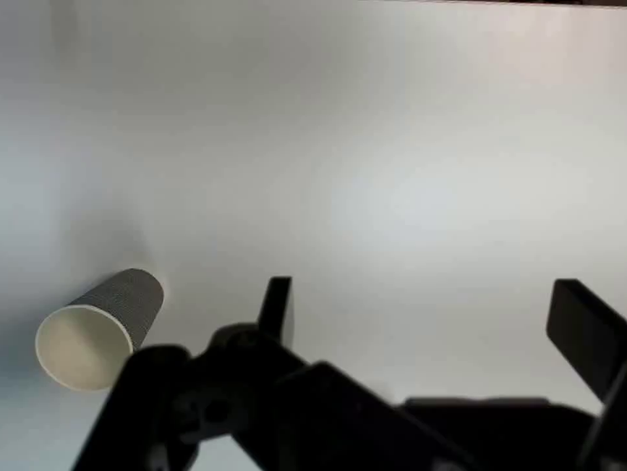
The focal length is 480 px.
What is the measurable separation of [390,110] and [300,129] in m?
0.098

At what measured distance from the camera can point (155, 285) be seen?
551mm

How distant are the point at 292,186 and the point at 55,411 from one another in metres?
0.427

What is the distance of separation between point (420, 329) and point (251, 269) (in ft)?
0.715

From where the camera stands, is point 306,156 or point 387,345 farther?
point 387,345

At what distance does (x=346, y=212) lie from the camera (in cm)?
54.0

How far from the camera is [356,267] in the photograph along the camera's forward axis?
22.05 inches

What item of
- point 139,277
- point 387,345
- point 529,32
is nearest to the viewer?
point 529,32

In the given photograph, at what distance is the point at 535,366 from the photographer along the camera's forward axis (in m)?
0.597

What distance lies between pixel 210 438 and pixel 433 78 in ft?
1.497

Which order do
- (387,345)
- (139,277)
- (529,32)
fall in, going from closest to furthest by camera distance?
(529,32)
(139,277)
(387,345)

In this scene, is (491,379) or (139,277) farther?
(491,379)

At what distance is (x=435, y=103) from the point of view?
500 mm

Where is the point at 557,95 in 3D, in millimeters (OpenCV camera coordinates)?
(257, -147, 495)

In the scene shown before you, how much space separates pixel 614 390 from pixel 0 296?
0.649 metres

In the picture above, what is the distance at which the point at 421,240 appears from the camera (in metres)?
0.548

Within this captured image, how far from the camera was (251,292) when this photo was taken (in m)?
0.572

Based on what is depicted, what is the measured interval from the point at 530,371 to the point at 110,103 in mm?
586

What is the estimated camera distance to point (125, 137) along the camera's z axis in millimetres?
518

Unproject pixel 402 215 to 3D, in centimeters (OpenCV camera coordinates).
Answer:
(10.1, -2.3, 53.9)

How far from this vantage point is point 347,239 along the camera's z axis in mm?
549

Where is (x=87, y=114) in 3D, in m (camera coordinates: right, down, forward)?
(-0.234, -0.126, 0.511)

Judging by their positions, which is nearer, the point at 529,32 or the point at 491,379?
the point at 529,32
